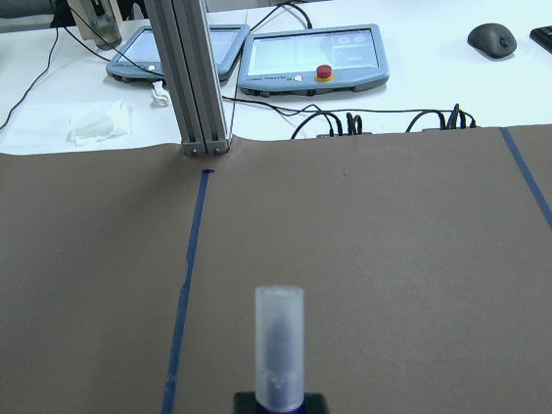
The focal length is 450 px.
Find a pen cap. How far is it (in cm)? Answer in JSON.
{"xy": [279, 303], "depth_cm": 13.8}
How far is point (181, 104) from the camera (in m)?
0.584
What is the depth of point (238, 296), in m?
0.476
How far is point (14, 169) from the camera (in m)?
0.684
